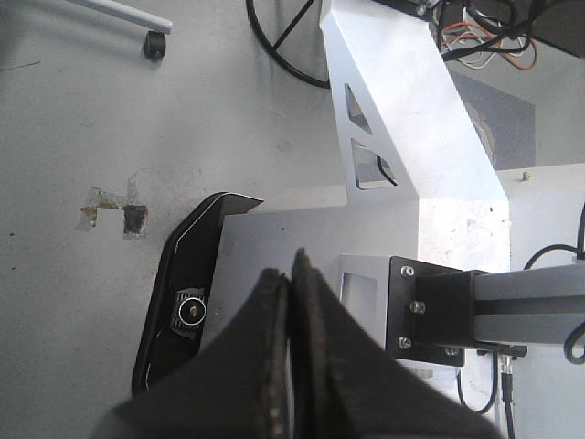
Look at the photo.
The bare grey floor at (x=120, y=120) or the black bracket at (x=430, y=311): which one is farther away from the camera? Answer: the bare grey floor
How far is the aluminium beam at (x=531, y=306) from where the picture was taken in cm? Answer: 25 centimeters
What distance separates the black bracket at (x=430, y=311) from the aluminium beam at (x=531, y=306) in cm? Answer: 8 centimeters
Determine the distance from the surface at (x=103, y=369) to the bare grey floor at (x=120, y=120). (in cm) Answer: 53 centimeters
The surface at (x=448, y=91) and the surface at (x=342, y=210): which one is nearer to the camera? Answer: the surface at (x=448, y=91)
Looking at this photo, is the surface at (x=247, y=107) or the surface at (x=81, y=212) farther from where the picture was taken? Answer: the surface at (x=247, y=107)
In this image, is the surface at (x=151, y=120) over 70 centimeters away from the camera? Reply YES or NO. Answer: YES
